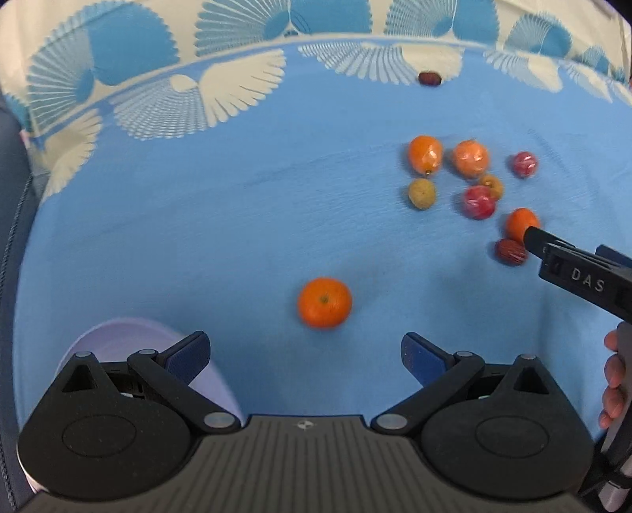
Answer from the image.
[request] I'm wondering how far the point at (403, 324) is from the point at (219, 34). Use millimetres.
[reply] Roughly 442 millimetres.
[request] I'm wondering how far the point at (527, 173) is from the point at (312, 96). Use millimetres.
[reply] Roughly 269 millimetres.
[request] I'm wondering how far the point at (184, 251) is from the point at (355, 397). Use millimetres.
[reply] Roughly 187 millimetres.
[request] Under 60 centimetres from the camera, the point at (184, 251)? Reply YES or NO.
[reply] YES
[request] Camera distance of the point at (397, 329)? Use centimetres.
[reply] I'd estimate 20.6 centimetres.
